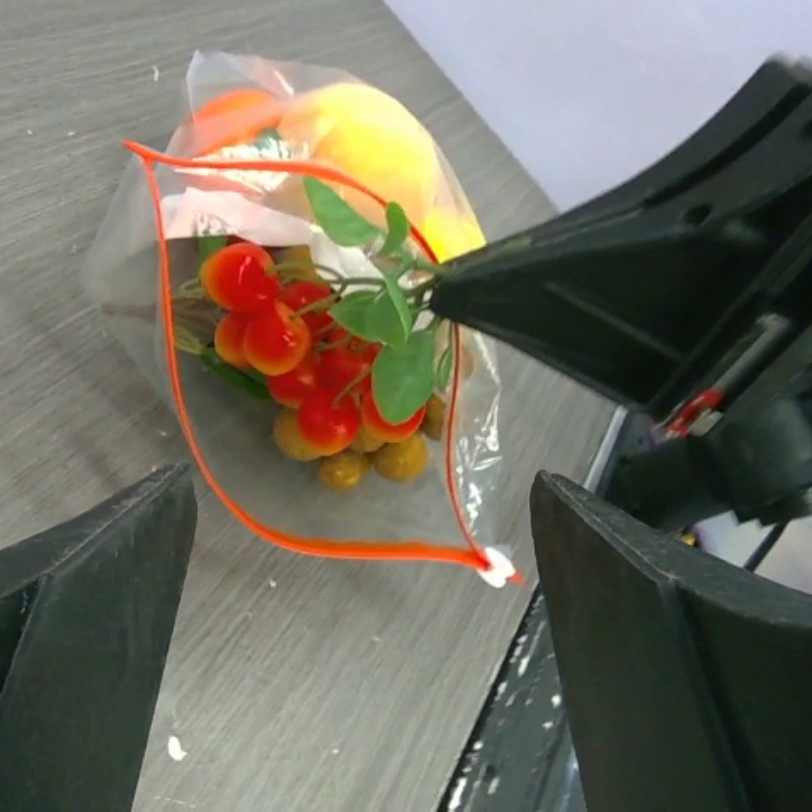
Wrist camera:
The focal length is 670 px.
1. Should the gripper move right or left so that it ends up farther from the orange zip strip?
right
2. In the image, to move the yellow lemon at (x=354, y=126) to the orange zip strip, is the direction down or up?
down
